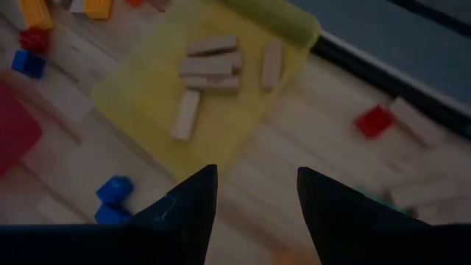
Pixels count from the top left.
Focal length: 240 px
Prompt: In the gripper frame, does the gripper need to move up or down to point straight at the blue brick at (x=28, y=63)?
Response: Up.

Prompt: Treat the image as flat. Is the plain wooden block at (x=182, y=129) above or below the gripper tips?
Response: Above.

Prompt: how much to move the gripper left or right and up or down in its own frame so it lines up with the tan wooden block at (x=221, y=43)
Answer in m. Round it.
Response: 0.03 m to the left, then 0.06 m up.

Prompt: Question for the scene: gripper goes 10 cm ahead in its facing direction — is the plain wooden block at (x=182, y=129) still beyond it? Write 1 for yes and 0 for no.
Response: 1

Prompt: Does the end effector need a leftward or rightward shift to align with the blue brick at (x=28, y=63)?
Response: Left.

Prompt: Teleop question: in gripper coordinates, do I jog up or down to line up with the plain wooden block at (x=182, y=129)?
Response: Down.

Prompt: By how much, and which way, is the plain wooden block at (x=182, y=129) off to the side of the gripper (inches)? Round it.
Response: 3 in to the left.

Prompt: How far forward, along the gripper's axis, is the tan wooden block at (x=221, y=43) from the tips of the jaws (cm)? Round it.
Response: 28 cm.

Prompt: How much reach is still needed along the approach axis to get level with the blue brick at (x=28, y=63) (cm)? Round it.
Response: 28 cm.

